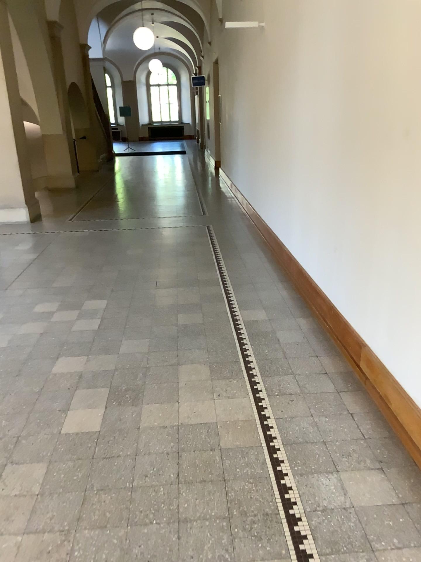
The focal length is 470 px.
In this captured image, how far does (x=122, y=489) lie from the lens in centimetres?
200

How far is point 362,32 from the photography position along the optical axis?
252 cm

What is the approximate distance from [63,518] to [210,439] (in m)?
0.75

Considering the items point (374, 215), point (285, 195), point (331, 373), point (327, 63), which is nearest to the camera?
point (374, 215)

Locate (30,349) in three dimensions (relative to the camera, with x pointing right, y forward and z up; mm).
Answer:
(-1242, 3248, -515)

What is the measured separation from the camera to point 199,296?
161 inches

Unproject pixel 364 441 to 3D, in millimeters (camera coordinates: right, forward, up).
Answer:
(745, 2256, -802)

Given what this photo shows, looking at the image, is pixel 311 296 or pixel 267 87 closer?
pixel 311 296

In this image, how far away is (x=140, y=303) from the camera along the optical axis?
3973 mm

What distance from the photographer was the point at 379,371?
2471 mm

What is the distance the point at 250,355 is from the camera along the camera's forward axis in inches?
121

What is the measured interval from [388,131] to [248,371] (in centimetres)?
157

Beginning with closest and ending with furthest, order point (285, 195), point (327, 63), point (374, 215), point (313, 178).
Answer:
point (374, 215) → point (327, 63) → point (313, 178) → point (285, 195)

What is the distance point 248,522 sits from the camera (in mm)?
1831

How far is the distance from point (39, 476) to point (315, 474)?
1.23 meters

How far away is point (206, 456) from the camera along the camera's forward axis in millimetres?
2182

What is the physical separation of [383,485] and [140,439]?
3.72ft

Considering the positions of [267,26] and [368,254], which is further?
[267,26]

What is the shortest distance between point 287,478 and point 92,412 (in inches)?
43.1

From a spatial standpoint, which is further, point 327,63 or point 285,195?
point 285,195

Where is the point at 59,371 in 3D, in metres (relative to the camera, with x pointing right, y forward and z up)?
(-0.95, 2.95, -0.61)

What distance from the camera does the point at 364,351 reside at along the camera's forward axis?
2.66m

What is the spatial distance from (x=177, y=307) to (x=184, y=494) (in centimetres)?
201
